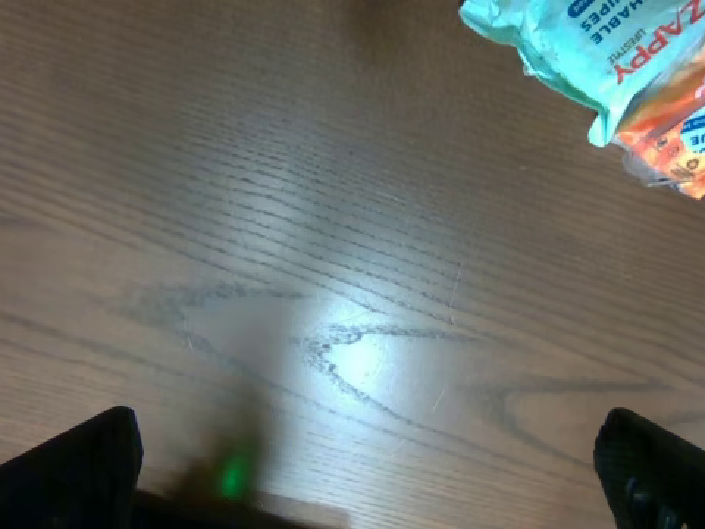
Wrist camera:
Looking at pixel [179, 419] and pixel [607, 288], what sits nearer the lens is pixel [607, 288].
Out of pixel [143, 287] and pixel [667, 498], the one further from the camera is pixel [143, 287].
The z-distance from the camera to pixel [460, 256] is 25.0 centimeters.
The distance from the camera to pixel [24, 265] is 26.7 centimeters.
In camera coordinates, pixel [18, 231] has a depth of 25.8 centimeters.
